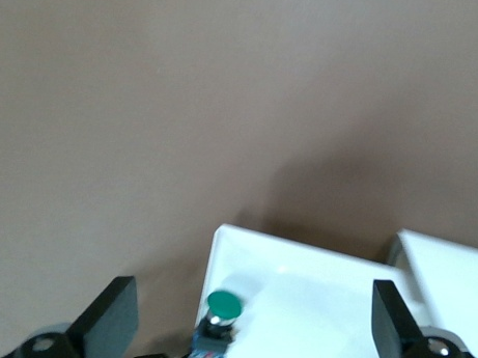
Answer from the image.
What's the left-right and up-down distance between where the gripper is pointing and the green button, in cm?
Move the gripper 4.6 cm left and 12.7 cm down.
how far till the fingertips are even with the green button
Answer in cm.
22.1 cm in the pointing direction.
